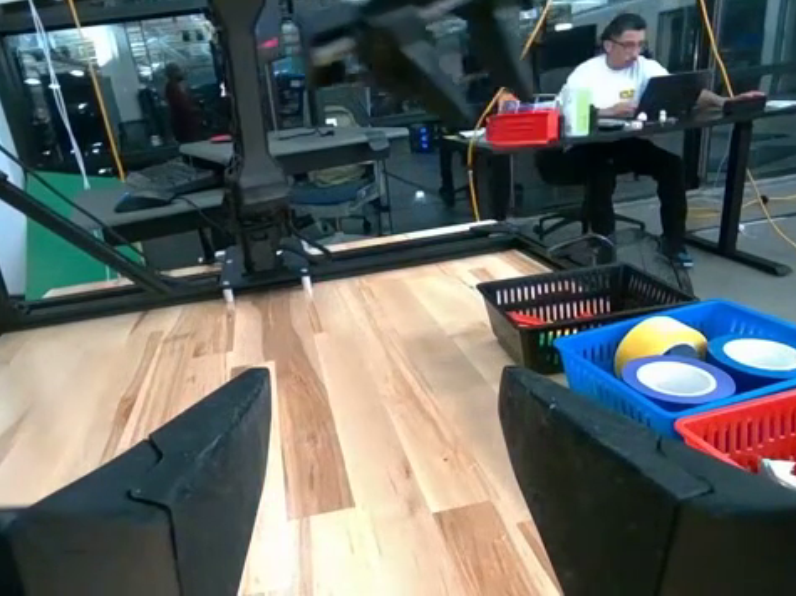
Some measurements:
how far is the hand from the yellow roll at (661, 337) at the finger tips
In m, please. Looks like 0.345 metres.
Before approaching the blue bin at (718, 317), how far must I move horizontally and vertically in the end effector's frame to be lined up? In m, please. The in-plane displacement from the gripper axis to the blue bin at (718, 317) amounts to 0.281 metres right and 0.105 metres down.
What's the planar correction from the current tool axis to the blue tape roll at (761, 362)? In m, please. The gripper should go 0.259 metres right and 0.105 metres down.
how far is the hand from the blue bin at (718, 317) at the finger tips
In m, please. Looks like 0.417 metres.
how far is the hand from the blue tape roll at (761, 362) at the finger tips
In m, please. Looks like 0.351 metres.
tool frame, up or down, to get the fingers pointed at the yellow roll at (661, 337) To aim directly at the yellow roll at (661, 337), the end effector must shift, in its own frame, down.
